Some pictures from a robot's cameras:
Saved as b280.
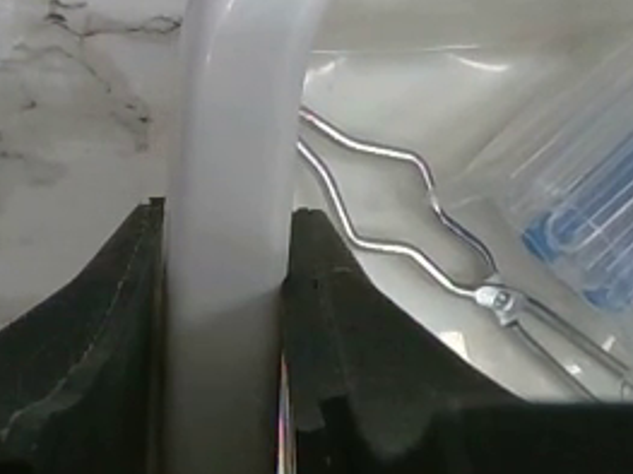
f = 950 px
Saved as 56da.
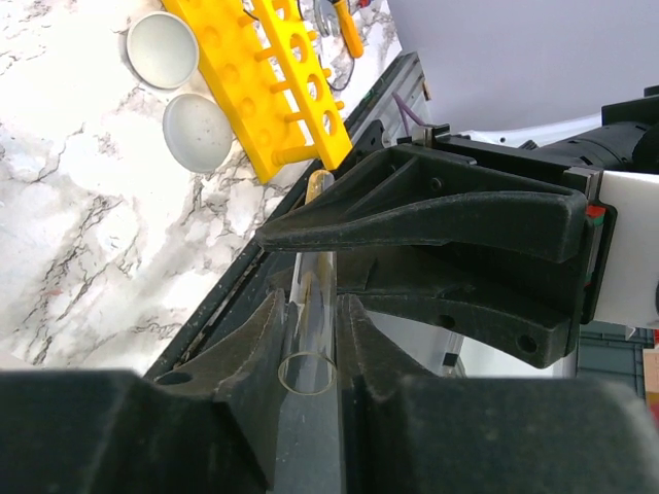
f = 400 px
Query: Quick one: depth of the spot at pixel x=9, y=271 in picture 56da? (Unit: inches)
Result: 9.2 inches
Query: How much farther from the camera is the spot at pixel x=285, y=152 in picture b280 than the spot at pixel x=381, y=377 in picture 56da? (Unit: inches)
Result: 1.5 inches
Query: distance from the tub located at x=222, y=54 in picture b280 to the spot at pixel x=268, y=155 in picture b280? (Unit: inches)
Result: 0.5 inches
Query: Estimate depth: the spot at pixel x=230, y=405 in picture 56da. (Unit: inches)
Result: 2.2 inches
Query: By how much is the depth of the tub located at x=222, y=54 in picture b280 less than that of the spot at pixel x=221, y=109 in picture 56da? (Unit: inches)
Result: 10.1 inches
